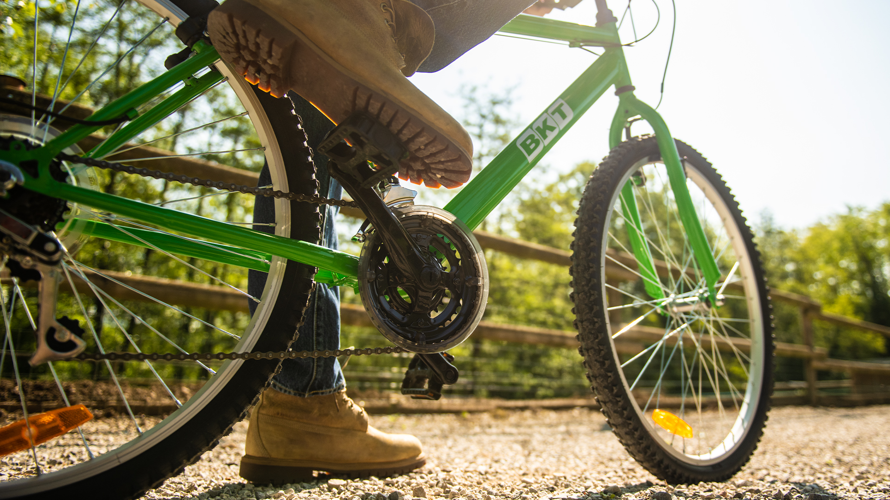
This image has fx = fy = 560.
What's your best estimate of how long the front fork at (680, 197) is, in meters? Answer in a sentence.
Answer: The longest side of the front fork at (680, 197) is approximately 0.466 m.
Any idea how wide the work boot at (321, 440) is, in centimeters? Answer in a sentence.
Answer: Side to side, the width of the work boot at (321, 440) is about 13.1 cm.
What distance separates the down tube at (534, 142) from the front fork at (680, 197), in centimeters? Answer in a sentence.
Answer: The real-world distance between the down tube at (534, 142) and the front fork at (680, 197) is approximately 35.5 cm.
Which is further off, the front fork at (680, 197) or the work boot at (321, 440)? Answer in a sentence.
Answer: Of the front fork at (680, 197) and the work boot at (321, 440), the one farther from the camera is the front fork.
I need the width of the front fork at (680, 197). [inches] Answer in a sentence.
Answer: From the image, the width of the front fork at (680, 197) is estimated at 5.2 in.
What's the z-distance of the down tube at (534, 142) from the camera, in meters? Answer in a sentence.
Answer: Seen from the camera, the down tube at (534, 142) lies at a depth of 0.928 m.
